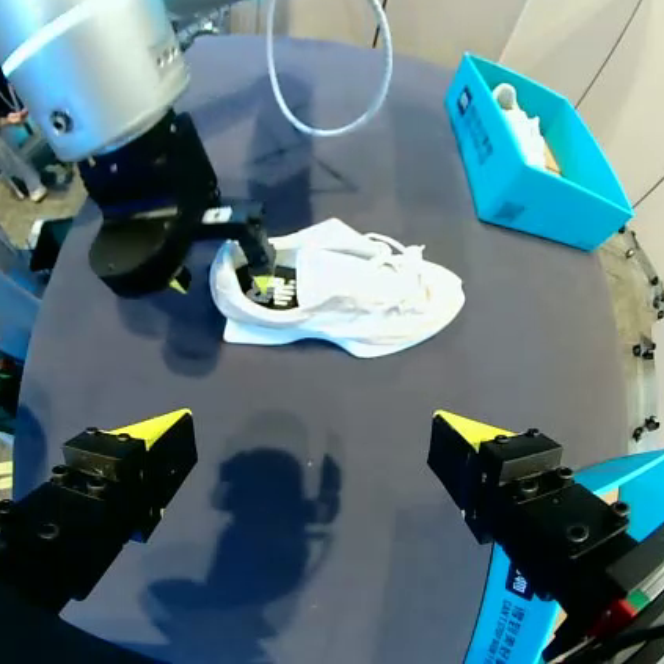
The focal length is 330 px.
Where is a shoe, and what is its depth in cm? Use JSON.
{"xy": [357, 291], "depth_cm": 30.0}
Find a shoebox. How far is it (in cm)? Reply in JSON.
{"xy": [576, 207], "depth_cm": 40.1}
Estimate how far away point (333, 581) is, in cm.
26.7
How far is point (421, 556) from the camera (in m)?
0.284
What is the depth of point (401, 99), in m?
0.602
